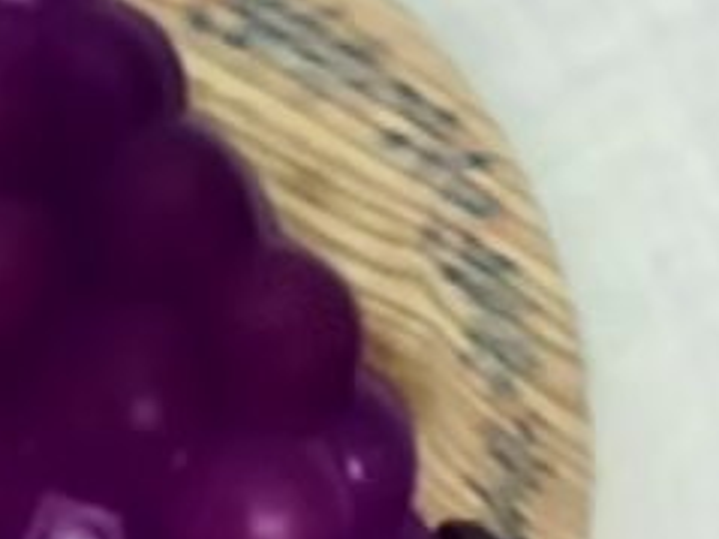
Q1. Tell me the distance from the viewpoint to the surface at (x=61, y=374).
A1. around 96 mm

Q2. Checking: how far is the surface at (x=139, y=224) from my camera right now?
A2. around 103 mm

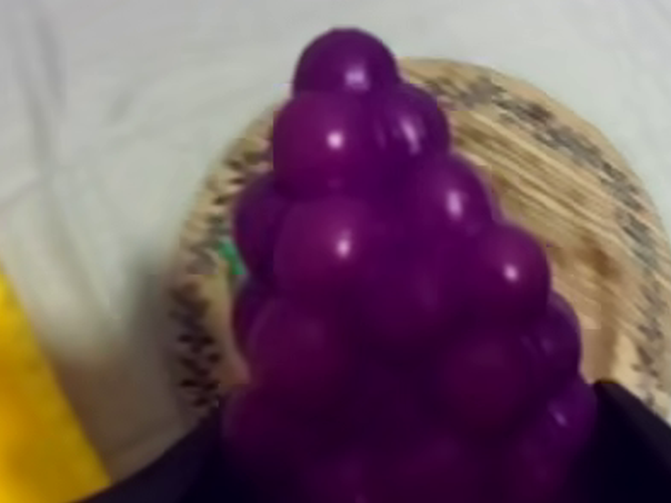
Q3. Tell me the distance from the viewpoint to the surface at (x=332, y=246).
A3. around 100 mm

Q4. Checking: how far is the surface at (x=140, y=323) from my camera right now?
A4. around 382 mm

